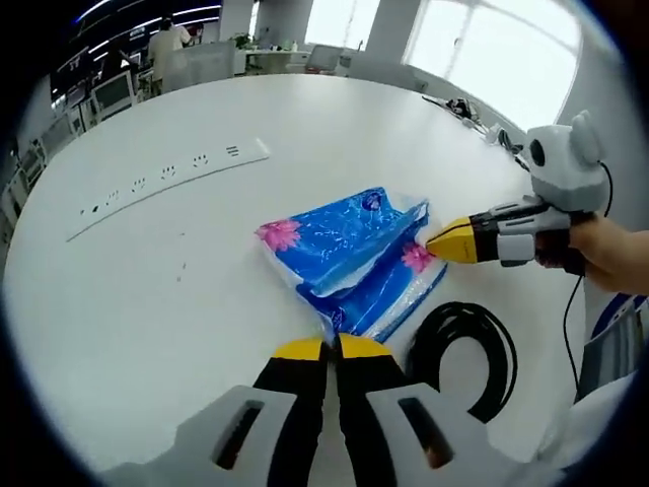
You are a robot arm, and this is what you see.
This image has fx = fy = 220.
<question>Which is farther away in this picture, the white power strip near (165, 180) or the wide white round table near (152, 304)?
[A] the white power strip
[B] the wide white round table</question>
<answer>A</answer>
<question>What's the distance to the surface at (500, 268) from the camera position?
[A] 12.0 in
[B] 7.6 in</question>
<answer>B</answer>
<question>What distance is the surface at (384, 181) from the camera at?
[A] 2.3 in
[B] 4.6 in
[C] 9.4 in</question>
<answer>C</answer>
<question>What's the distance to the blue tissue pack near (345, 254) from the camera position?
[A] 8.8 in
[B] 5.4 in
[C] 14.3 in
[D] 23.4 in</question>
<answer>B</answer>
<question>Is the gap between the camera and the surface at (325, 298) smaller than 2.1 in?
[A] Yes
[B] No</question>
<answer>B</answer>
